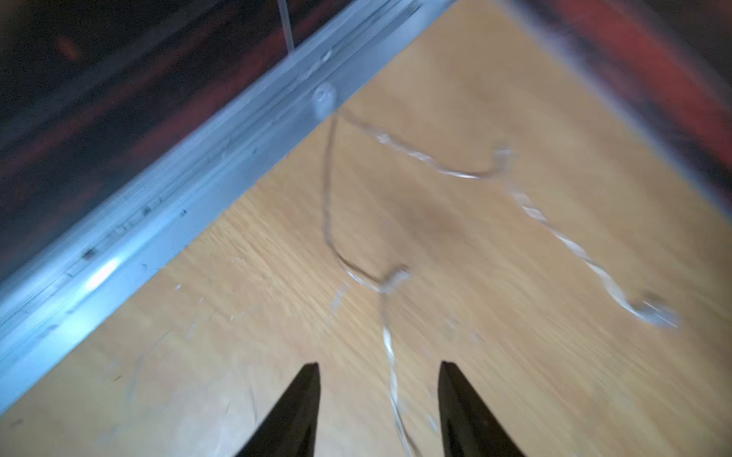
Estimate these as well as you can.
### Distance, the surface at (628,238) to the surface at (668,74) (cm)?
Roughly 13.8 centimeters

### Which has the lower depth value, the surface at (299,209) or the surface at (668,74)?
The surface at (299,209)

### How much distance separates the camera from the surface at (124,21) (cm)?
Roughly 14.9 centimeters

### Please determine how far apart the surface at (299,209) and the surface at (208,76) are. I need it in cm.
Roughly 13.0 centimeters

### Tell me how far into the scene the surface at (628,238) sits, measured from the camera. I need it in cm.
Roughly 22.7 centimeters

